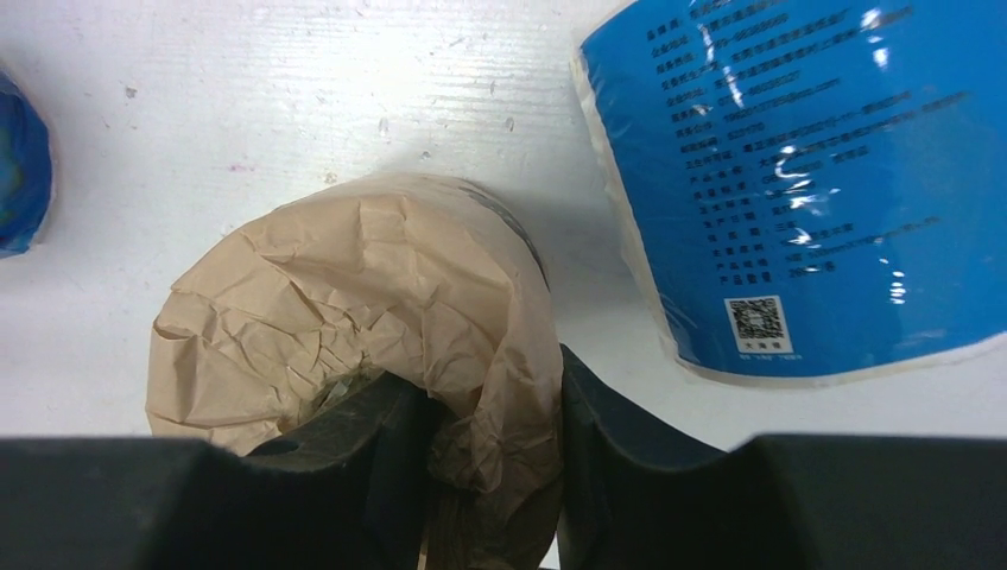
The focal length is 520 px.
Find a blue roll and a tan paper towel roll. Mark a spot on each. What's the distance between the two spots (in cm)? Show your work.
Blue roll: at (808, 178), depth ≈ 11.0 cm
Tan paper towel roll: at (358, 309), depth ≈ 10.8 cm
Gap across the image ≈ 10.0 cm
Depth gap = 11.0 - 10.8 = 0.2 cm
Straight-line distance = sqrt(gap across the image^2 + depth gap^2) = sqrt(10.0^2 + 0.2^2) = 10.0 cm
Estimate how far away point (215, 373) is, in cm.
11.4
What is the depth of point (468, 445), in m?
0.107
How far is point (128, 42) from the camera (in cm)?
21.6
